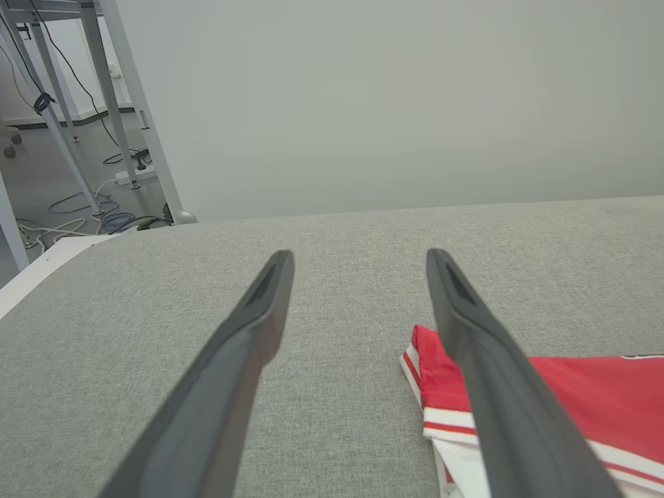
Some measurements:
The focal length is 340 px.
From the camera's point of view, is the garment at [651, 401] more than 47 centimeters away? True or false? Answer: False.
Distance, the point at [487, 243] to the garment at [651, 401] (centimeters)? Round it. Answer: 19 centimeters.
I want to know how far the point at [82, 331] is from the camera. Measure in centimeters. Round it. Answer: 30 centimeters.
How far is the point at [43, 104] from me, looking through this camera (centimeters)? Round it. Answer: 104 centimeters.
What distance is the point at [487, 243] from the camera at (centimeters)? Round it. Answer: 36 centimeters.
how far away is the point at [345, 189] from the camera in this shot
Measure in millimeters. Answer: 685 millimeters.
